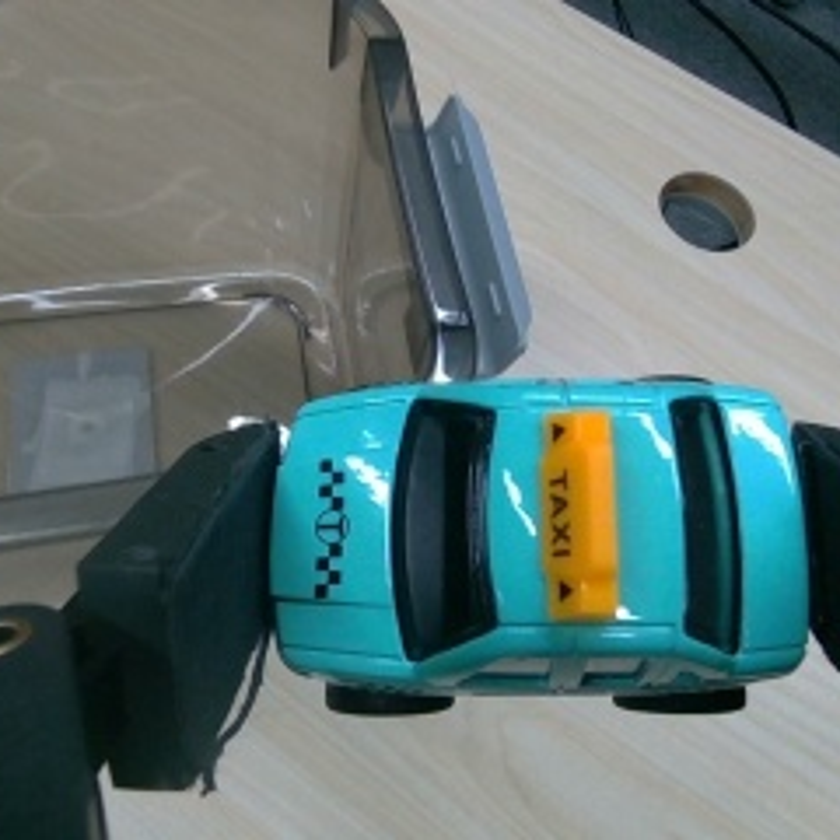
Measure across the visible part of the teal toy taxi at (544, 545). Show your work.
Actual size ≈ 5.6 cm
Edge pixels: (270, 549), (802, 543)
Size in pixels = sqrt((802 - 270)^2 + (549 - 543)^2) = 532 px
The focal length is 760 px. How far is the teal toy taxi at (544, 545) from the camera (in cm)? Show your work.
Depth = focal length * actual size / size in pixels = 760 * 5.6 / 532 = 8.0 cm
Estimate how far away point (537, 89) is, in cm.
39.9
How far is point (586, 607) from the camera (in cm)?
7.2
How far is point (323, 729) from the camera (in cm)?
25.5
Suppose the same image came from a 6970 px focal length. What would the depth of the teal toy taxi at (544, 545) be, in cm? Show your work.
Depth = focal length * actual size / size in pixels = 6970 * 5.6 / 532 = 73.4 cm
